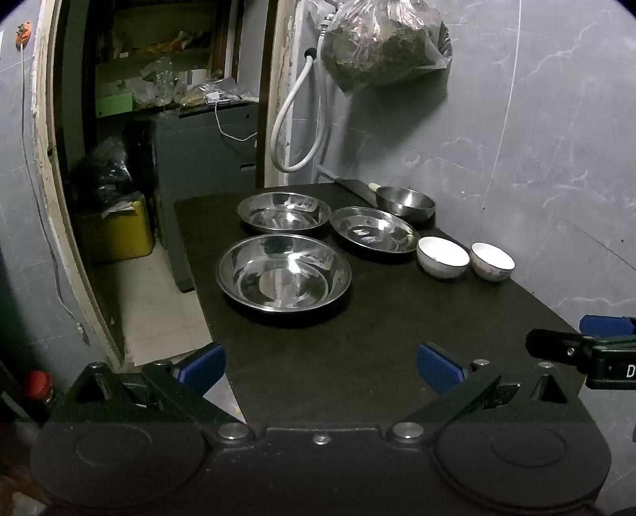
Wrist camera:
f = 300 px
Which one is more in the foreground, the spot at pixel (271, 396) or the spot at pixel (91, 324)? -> Looks like the spot at pixel (271, 396).
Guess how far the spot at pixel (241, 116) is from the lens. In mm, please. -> 1105 millimeters.
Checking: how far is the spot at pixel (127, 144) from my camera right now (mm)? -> Depth: 1412 millimeters.
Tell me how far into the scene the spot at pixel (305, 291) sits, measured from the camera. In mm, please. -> That's 364 millimeters.
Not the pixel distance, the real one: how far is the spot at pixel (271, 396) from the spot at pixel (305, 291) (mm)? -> Roughly 148 millimeters.
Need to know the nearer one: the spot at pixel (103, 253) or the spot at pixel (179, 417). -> The spot at pixel (179, 417) is closer to the camera.
